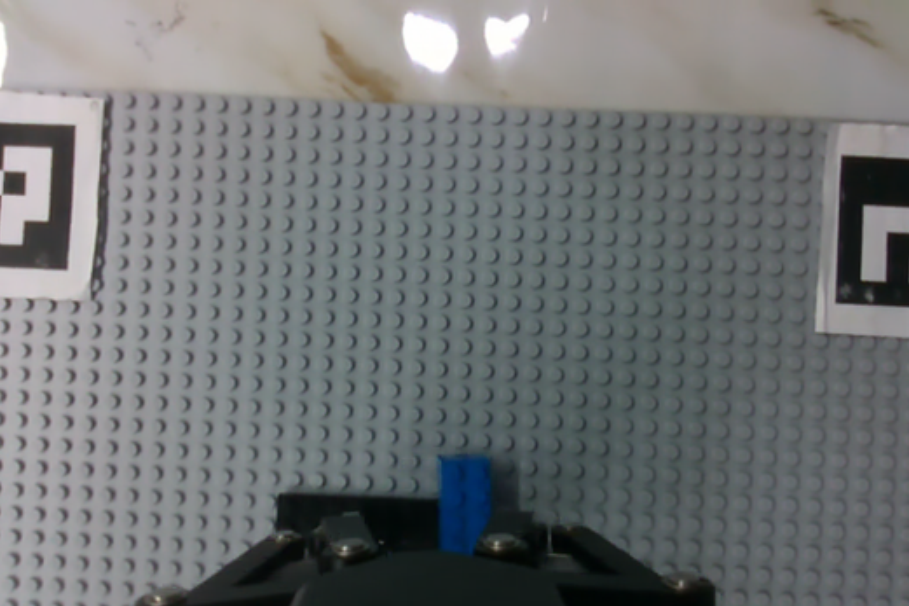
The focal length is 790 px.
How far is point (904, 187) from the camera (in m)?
0.266
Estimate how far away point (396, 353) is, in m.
0.271
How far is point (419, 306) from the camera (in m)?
0.271
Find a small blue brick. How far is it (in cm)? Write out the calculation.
Position in the image: (463, 470)
Edge pixels: (440, 505), (491, 505)
Size in the image = 491 - 440 = 51 px
True size ≈ 1.7 cm
Depth = focal length * true size / size in the image = 790 * 1.7 / 51 = 26.3 cm
